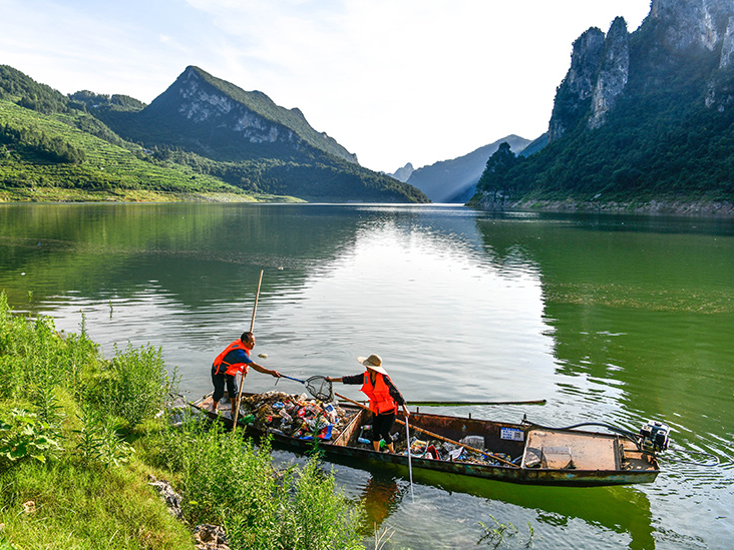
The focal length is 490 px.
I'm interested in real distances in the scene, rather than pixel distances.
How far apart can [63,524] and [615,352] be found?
64.9ft

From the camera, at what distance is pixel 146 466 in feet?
28.7

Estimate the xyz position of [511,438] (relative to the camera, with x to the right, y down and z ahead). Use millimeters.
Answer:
(3510, 3967, 12005)

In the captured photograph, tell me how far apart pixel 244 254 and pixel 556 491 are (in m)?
38.5

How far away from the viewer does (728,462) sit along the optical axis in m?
11.9

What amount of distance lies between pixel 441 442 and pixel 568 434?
10.0 feet

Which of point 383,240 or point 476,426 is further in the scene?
point 383,240

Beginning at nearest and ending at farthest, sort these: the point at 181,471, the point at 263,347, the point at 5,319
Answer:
1. the point at 181,471
2. the point at 5,319
3. the point at 263,347

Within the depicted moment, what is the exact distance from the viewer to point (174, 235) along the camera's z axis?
59.6 meters

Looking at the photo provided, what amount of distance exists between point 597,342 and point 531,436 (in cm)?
1132

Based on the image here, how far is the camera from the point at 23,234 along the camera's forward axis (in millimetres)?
54350

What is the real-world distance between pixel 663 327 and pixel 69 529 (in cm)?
2487

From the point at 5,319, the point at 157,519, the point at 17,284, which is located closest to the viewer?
the point at 157,519

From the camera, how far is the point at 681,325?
23802 mm

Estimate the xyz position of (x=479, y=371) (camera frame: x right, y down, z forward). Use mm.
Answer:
(4087, 3496, 17939)

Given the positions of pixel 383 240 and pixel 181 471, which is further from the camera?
pixel 383 240

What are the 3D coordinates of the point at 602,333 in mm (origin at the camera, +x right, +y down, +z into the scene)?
(10735, 2660, 22690)

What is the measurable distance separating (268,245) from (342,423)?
4210 cm

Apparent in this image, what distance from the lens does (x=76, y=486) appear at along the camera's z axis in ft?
21.9

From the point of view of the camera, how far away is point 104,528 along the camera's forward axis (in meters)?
6.09

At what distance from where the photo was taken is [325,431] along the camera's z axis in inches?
485

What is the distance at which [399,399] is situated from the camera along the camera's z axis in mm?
11813

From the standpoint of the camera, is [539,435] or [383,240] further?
[383,240]
